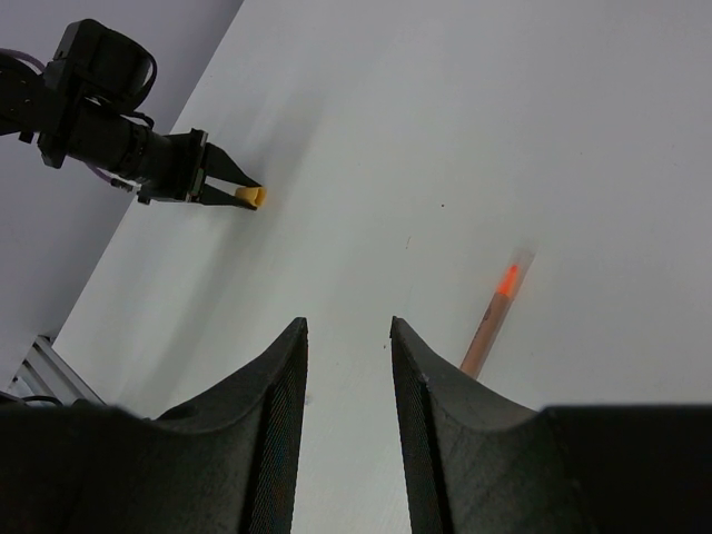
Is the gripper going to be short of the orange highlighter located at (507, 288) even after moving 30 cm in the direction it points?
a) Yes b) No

b

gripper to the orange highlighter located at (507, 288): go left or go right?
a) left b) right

b

